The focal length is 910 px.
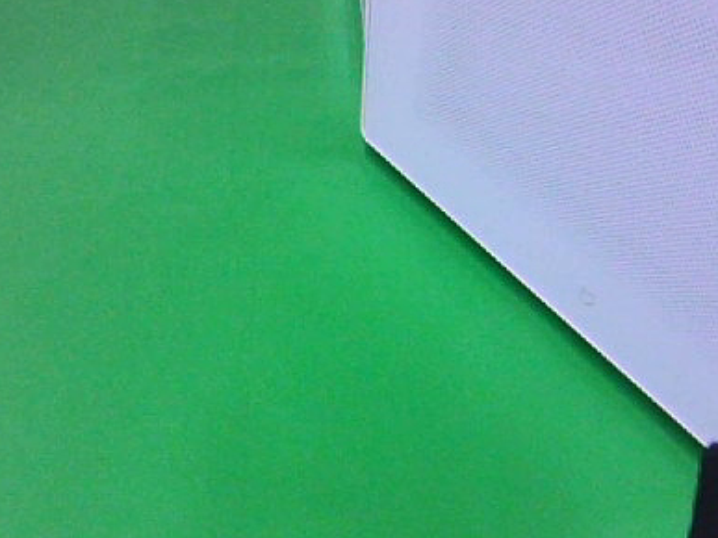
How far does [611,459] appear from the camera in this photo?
0.41 m

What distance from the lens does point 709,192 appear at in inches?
13.53

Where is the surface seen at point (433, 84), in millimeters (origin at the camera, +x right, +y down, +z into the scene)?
(37, -93, 466)

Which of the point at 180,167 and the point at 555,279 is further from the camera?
the point at 180,167

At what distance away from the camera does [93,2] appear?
0.65 m

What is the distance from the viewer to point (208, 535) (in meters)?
0.38

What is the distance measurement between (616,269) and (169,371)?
21.1 cm

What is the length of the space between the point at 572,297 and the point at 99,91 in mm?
329

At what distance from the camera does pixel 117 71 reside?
0.60 m

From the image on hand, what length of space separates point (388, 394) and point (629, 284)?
11.8cm

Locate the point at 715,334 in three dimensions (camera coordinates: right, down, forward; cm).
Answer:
(14.2, 2.6, 37.1)

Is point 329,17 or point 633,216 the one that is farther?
point 329,17

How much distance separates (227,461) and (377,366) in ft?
0.28

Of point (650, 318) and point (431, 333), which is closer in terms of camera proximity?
point (650, 318)

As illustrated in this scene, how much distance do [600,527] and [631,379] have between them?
2.98 inches

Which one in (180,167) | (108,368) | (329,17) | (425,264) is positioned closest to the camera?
(108,368)

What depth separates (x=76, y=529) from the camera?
14.92 inches

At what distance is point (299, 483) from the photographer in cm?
39.5

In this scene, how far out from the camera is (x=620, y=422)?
1.374 ft

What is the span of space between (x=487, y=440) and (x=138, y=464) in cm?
15.5

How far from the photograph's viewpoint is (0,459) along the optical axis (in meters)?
0.40

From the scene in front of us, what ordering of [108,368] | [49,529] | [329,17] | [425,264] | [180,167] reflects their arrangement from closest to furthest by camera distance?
[49,529] < [108,368] < [425,264] < [180,167] < [329,17]

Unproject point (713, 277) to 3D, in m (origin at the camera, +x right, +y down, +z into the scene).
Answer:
(0.137, 0.003, 0.360)
